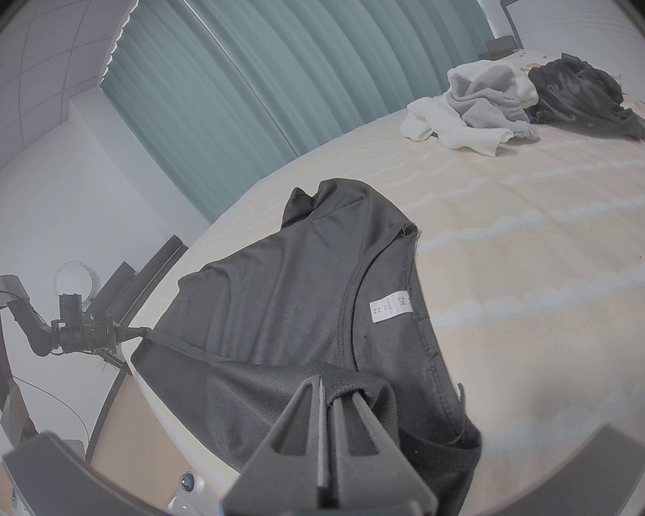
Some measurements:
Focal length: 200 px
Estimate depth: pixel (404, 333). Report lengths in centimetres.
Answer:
13 cm
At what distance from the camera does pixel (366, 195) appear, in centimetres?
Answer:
30 cm
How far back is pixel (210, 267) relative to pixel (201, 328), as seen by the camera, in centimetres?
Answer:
19 cm
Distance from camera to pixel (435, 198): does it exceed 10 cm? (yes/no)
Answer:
yes
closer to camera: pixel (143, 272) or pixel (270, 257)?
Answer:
pixel (270, 257)
